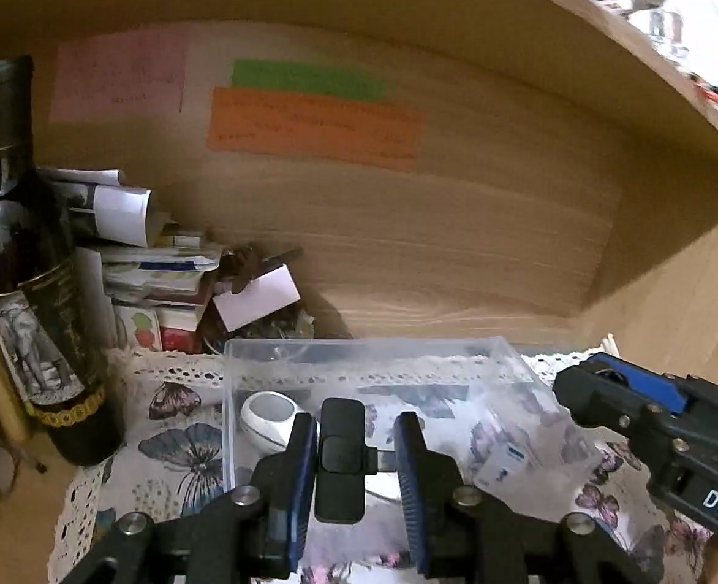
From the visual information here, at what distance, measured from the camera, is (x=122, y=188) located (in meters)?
0.21

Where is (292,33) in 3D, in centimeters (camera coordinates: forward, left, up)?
(28.0, 5.9, 23.6)

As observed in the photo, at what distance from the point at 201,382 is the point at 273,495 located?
0.798ft

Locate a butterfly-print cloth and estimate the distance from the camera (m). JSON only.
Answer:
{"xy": [174, 449], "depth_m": 0.241}

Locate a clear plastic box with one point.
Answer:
(376, 357)

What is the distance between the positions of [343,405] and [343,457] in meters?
0.02

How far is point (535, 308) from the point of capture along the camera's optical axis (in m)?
0.49

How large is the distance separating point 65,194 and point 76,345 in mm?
100

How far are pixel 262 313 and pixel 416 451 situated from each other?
0.813ft

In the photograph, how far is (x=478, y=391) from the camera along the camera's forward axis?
0.37 metres

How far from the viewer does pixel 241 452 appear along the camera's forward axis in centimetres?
26.0

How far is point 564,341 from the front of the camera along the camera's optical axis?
0.53 meters

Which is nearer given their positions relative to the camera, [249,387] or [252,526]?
[252,526]

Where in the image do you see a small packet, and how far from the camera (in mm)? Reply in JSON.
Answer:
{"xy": [508, 464], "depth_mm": 247}

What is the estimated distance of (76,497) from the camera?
7.31 inches

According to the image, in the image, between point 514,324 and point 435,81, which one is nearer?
point 435,81

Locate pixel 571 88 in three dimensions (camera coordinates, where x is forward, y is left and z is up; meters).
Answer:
(0.283, -0.203, 0.202)

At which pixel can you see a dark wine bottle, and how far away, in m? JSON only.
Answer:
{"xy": [36, 277], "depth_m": 0.155}

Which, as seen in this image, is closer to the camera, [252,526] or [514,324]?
[252,526]

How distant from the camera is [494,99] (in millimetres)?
344

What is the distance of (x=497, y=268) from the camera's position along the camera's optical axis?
44.7 cm
